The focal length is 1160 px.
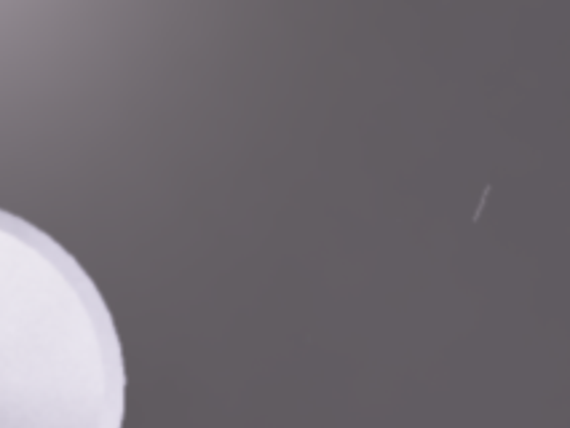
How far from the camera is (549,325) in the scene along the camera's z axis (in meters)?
0.358

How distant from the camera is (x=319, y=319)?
1.106 feet

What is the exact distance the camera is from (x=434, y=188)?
355 millimetres

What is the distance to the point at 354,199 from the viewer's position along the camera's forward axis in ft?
1.138

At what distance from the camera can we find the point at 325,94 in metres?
0.350

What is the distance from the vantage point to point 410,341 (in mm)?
344

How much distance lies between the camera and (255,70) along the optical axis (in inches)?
13.58

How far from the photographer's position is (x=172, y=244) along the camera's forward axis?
32.8 cm
